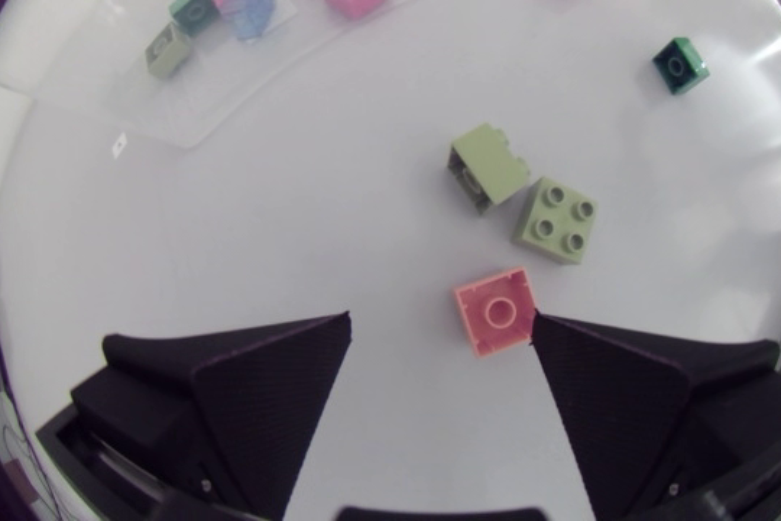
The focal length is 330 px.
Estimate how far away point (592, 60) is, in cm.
17.3
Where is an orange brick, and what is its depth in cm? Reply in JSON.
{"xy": [496, 313], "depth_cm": 13.5}
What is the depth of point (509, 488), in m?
0.14
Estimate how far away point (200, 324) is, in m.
0.14
